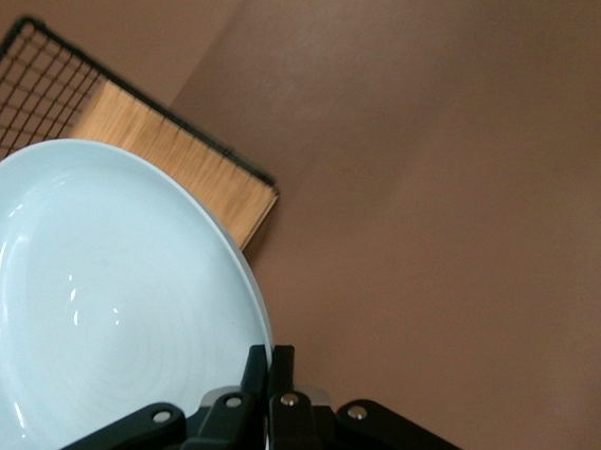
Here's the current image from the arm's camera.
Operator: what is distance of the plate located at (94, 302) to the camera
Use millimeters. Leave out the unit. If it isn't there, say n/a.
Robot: 177
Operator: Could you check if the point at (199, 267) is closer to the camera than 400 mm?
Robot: Yep.
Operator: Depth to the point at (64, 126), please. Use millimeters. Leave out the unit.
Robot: 445
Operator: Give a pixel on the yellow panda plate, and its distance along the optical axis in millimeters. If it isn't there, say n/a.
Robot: n/a
